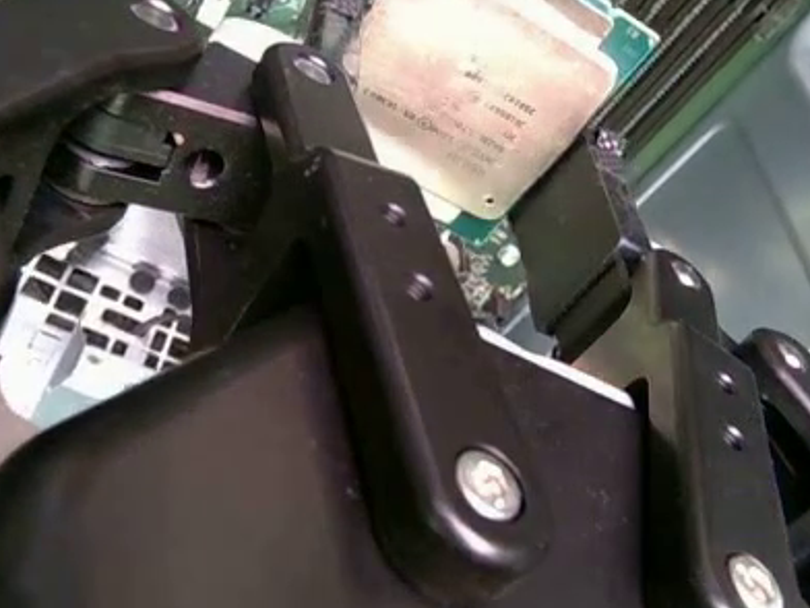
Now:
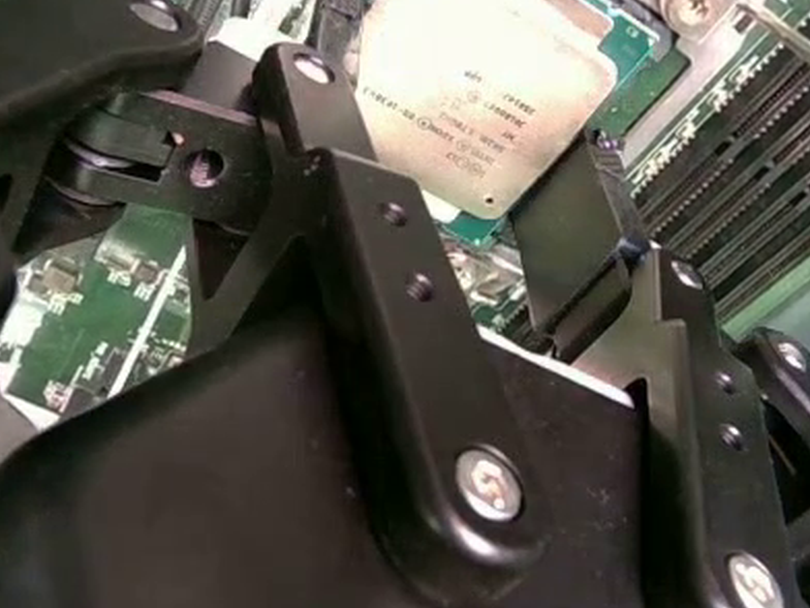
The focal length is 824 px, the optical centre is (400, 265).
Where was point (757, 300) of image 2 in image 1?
[710, 84]
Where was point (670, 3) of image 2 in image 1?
out of view
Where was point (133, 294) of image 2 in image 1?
hidden
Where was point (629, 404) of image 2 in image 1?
on the gripper
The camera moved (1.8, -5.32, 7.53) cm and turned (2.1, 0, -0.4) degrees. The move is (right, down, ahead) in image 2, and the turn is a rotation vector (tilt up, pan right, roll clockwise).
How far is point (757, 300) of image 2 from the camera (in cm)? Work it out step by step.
Same point in image 1: (710, 84)
Lens distortion: small
With the camera's turn undone = (710, 84) rotated by (-2.1, 0, 0.4) degrees = (709, 118)
Shift in y = 118 - 300 = -182 px
Pixels from centre = 118 - 265 = -147 px
Depth = (focal length * move down - pixels from centre * move ahead) / shift = (824 * (-5.32) - (-147) * 7.53) / (-182) = (-4383.68 - (-1106.91)) / (-182) = -3276.77 / (-182) = 18.0 cm
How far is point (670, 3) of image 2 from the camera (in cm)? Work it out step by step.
Same point in image 1: out of view, so can't triangulate
Depth by eye ≈ 13.6 cm
